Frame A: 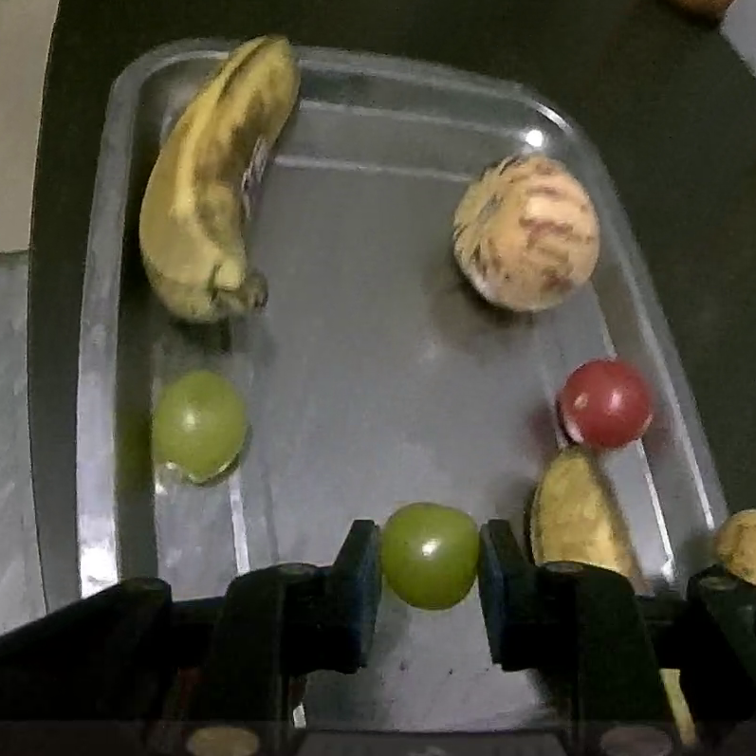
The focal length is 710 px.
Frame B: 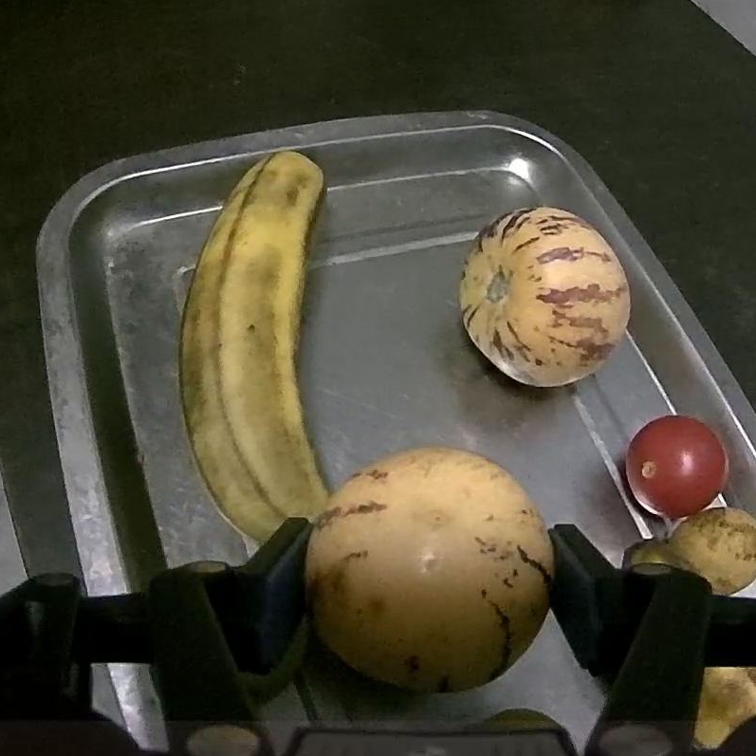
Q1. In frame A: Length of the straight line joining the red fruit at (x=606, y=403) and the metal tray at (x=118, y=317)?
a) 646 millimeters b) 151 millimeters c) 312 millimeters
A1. b) 151 millimeters

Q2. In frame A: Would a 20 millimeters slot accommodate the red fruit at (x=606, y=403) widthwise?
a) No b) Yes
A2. a) No

